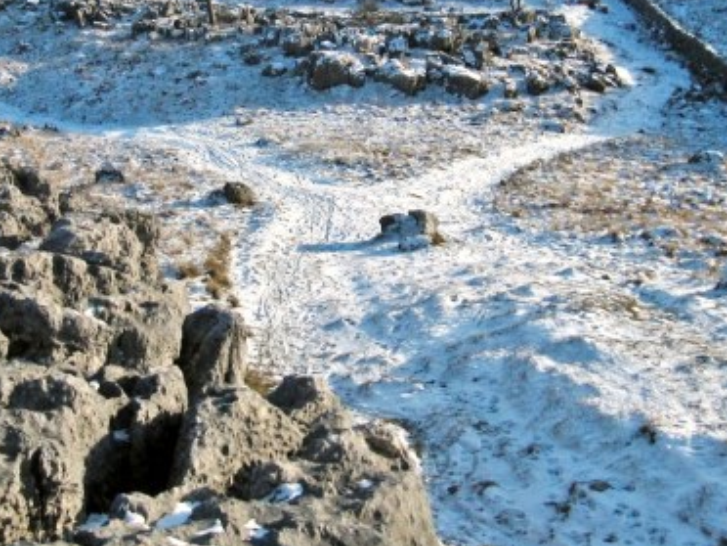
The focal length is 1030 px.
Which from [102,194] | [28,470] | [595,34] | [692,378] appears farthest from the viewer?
[595,34]

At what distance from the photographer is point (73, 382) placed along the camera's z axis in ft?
28.3

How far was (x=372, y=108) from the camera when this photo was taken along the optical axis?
28.0m

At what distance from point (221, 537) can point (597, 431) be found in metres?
7.15

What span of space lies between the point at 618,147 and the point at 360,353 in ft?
41.1

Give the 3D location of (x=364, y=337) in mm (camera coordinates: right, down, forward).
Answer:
(1, 991, 16459)

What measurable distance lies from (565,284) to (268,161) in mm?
9452

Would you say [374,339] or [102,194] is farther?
[102,194]

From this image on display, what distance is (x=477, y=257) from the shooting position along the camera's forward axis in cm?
1940

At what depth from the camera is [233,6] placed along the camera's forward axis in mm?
36280

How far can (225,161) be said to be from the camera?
2462cm

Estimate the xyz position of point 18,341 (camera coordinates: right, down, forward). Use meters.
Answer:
(-3.63, 0.71, 10.79)

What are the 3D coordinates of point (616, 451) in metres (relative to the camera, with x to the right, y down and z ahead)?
(3.02, 2.10, 12.75)

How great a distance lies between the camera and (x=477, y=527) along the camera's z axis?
1171cm

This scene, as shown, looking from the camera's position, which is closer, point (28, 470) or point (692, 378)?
point (28, 470)

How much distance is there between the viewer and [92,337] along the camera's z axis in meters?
11.0

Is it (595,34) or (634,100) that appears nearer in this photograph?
(634,100)

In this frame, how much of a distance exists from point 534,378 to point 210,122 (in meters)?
15.8

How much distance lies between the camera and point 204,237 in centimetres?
2024

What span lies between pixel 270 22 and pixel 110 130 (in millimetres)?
8383

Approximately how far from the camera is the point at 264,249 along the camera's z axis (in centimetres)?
1992

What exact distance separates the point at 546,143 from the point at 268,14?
12773 mm

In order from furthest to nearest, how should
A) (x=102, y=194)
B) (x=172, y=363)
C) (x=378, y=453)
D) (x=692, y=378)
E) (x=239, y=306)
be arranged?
(x=102, y=194)
(x=239, y=306)
(x=692, y=378)
(x=172, y=363)
(x=378, y=453)
